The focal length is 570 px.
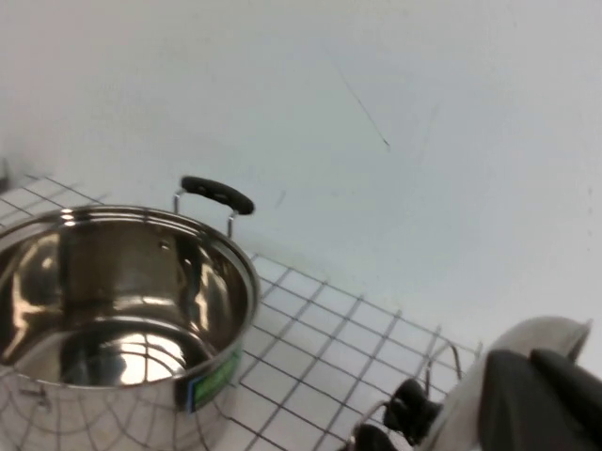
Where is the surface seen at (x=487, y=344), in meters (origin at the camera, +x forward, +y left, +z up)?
(0.650, -0.214, -0.121)

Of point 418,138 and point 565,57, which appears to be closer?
point 565,57

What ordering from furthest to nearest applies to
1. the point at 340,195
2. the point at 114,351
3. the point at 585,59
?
the point at 340,195, the point at 114,351, the point at 585,59

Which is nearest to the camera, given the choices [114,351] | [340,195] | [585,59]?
[585,59]

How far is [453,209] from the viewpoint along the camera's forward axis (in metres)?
0.583

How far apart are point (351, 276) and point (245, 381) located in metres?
0.199

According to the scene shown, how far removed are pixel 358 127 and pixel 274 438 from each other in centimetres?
31.1

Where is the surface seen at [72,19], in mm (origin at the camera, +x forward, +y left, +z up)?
(659, 259, 251)

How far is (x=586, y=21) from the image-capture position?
17.73 inches

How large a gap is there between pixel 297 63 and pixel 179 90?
0.156m

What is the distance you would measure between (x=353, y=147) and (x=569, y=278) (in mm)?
251

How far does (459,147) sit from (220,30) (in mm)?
270

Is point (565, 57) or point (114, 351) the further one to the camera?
point (114, 351)

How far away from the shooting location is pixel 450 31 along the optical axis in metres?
0.498

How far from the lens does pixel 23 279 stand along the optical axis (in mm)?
477

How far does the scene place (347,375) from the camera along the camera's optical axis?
581 mm

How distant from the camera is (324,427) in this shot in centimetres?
52.2

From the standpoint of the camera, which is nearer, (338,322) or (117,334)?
(117,334)

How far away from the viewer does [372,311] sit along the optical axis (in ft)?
2.200

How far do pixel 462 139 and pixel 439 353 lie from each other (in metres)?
0.235

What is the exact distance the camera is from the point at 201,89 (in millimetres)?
638

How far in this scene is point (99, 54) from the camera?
26.43 inches

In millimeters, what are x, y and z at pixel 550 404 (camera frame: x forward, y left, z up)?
(91, -40, -26)
